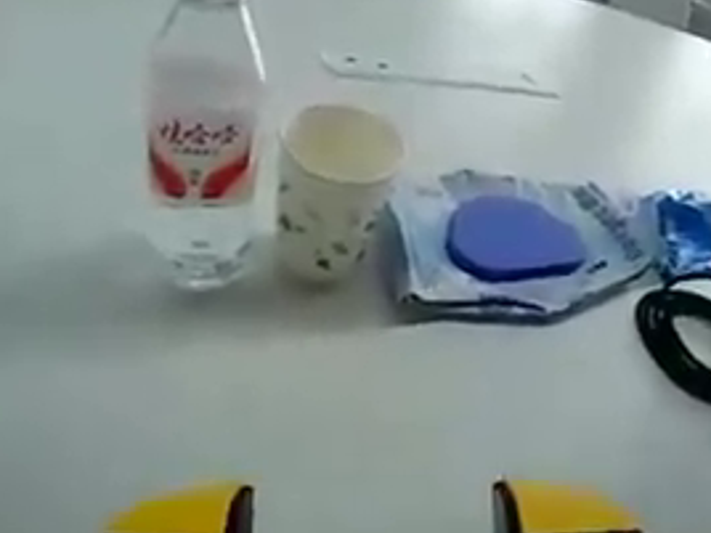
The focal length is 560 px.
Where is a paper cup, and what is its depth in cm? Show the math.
Position in the image: (343, 152)
Opposite edges: (292, 274), (357, 109)
Span in pixels = √((357 − 292)² + (274 − 109)²) = 177 px
True span ≈ 10.0 cm
Depth = focal length × true span ÷ span in pixels = 560 × 10.0 ÷ 177 = 31.6 cm
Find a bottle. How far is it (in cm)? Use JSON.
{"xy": [208, 67], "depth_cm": 21.2}
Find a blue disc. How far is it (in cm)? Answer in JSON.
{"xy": [502, 239], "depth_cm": 36.1}
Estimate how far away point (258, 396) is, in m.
0.248
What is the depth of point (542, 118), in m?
0.568
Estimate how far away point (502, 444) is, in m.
0.256
